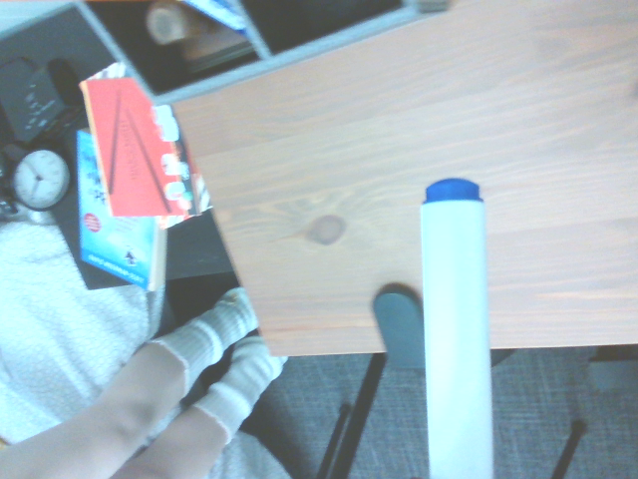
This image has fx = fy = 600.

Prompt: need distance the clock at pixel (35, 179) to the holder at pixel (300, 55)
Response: 24.0 inches

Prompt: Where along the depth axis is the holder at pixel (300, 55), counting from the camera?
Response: 13.7 inches

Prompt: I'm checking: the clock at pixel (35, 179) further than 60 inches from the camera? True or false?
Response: false

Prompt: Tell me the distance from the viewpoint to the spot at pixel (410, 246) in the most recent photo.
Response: 16.2 inches

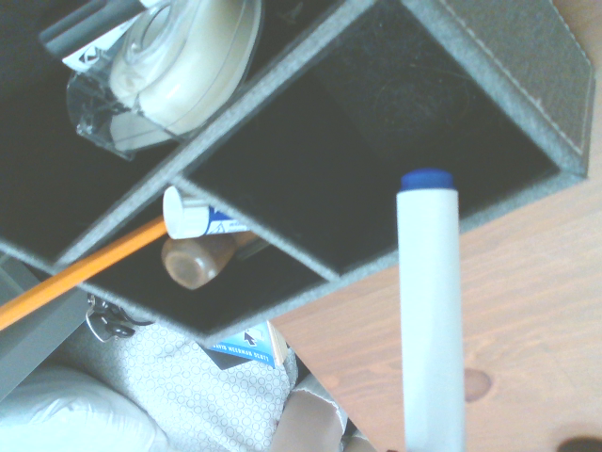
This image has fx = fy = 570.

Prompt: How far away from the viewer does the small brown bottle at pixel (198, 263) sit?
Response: 9.4 inches

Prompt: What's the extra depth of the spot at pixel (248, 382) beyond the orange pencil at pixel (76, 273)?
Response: 28.2 inches

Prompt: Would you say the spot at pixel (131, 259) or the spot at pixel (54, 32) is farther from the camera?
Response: the spot at pixel (131, 259)

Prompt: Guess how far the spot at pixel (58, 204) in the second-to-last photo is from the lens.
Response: 34.2 inches

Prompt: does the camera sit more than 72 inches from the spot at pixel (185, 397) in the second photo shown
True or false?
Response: false

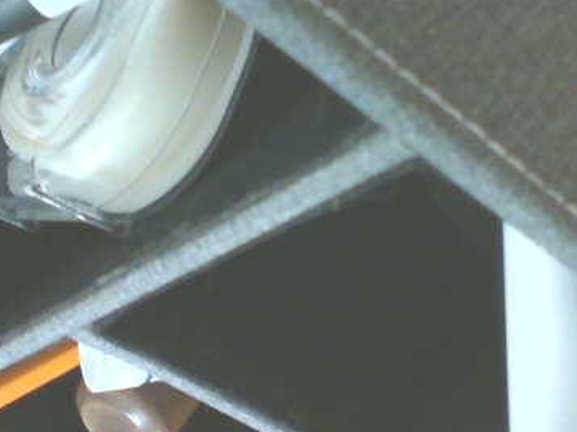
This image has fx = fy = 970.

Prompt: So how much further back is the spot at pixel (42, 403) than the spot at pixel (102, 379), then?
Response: 2.0 inches

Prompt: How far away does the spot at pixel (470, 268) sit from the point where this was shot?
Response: 8.8 inches

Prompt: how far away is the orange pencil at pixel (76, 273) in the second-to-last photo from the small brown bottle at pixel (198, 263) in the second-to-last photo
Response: 1.9 inches

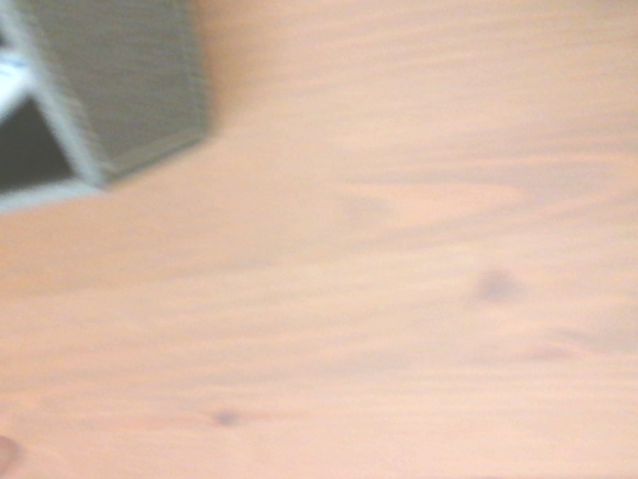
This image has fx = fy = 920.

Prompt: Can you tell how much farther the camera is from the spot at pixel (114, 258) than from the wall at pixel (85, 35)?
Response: 3.8 inches

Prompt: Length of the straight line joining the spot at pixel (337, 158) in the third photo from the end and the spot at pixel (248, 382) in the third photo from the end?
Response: 30.5 inches

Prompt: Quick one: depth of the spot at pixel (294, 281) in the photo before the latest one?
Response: 8.3 inches

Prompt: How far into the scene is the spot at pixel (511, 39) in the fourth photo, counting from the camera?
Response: 10.6 inches

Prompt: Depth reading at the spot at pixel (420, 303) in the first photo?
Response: 16.7 inches

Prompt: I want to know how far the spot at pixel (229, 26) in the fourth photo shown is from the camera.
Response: 11.4 inches

